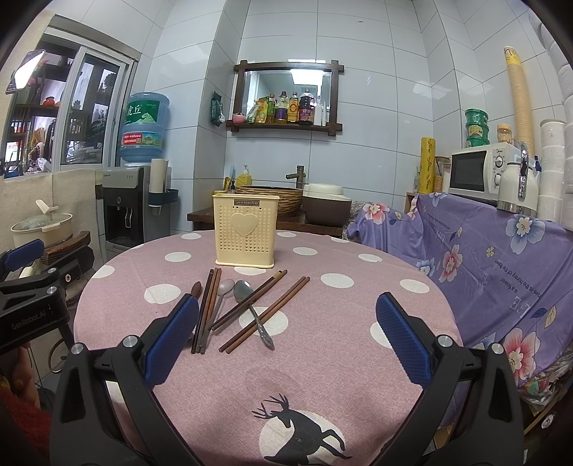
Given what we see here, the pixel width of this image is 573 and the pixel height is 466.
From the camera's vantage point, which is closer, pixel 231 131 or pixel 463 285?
pixel 463 285

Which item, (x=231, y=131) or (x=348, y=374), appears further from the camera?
(x=231, y=131)

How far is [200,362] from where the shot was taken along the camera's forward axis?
0.641 feet

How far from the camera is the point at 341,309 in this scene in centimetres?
32.7

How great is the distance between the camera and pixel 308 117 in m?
1.203

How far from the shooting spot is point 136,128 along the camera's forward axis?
2.718 feet

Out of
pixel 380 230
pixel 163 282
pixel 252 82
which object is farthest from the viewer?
pixel 252 82

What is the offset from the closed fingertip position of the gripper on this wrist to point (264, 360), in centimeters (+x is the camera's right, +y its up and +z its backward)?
(-2.6, -10.5, -8.4)

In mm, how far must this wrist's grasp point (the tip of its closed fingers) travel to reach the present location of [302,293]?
262

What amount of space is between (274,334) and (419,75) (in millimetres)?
1843

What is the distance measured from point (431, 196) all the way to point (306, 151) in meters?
0.823

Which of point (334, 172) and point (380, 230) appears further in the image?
point (334, 172)

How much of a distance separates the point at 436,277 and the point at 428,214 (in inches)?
14.69

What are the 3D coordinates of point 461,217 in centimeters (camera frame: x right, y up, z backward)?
(71.7, 6.0, -68.9)

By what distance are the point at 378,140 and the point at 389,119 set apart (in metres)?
0.185

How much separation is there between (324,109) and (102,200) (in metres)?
1.439

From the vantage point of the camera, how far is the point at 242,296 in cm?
33.2

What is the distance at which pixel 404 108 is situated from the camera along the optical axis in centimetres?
119.6

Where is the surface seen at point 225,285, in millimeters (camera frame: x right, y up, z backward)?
(-103, -90, -354)

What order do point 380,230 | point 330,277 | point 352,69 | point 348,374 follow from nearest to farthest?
point 348,374, point 330,277, point 380,230, point 352,69

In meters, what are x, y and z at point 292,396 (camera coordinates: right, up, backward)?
(0.005, -0.154, -0.163)

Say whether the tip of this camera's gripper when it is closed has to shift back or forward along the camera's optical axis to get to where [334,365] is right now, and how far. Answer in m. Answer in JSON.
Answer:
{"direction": "forward", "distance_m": 0.078}

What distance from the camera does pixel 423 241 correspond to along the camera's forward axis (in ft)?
3.086

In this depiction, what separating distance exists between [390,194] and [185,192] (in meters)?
1.278

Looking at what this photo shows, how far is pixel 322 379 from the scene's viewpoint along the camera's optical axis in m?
0.187

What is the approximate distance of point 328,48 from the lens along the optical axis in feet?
3.805

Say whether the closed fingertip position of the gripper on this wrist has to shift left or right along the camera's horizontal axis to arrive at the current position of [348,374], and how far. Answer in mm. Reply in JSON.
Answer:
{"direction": "right", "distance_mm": 65}
